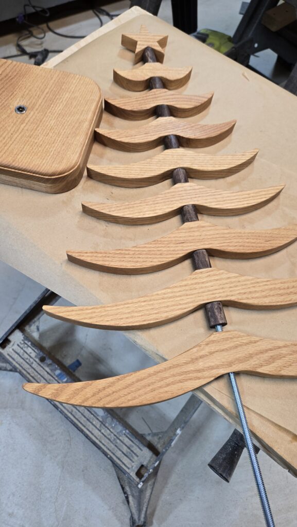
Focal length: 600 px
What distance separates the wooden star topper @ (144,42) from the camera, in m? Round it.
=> 1.02 meters
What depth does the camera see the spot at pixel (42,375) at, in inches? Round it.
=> 39 inches
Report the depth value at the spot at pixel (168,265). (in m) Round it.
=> 0.79 meters
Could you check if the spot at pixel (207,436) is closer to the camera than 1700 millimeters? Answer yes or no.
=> yes
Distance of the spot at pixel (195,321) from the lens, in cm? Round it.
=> 76 centimeters
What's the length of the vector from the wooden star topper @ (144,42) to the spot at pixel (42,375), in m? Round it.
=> 0.58 meters
